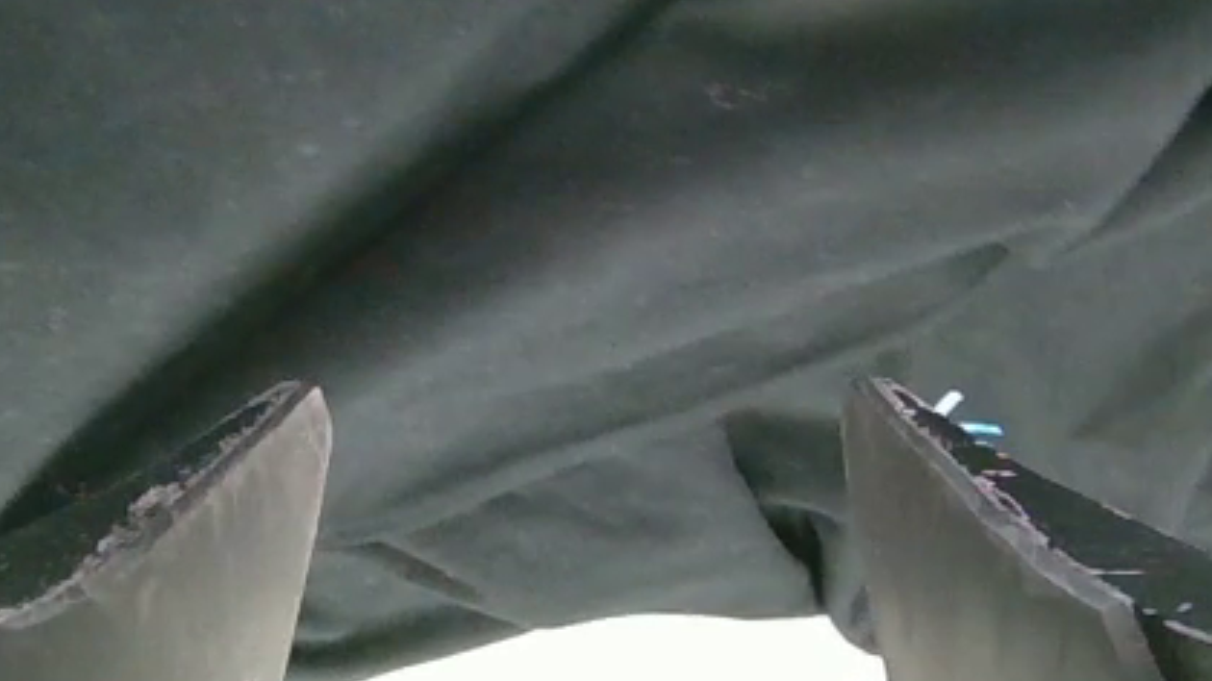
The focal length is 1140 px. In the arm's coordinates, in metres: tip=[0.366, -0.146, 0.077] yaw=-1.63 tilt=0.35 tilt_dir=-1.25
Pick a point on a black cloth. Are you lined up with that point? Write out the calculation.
Black cloth: at (1008, 33)
Going straight down, the gripper lands at: (497, 230)
Gap right in the picture ~ 0.085 m
Gap up in the picture ~ 0.018 m
Picture right, in the arm's axes = (cos(yaw), sin(yaw)) = (cos(-1.63), sin(-1.63)) = (-0.059, -0.998)
Picture up, in the arm's axes = (-sin(yaw), cos(yaw)) = (0.998, -0.059)
Move = gap right * picture right + gap up * picture up = 0.085 * (-0.059, -0.998) + 0.018 * (0.998, -0.059) = (0.013, -0.086) m
New position = tip + move = (0.366, -0.146) + (0.013, -0.086) = (0.379, -0.232) m
Length of the move = sqrt(0.013**2 + (-0.086)**2) = 0.087 m
Lined up (within 0.02 m)? 0.087 >= 0.02, so no
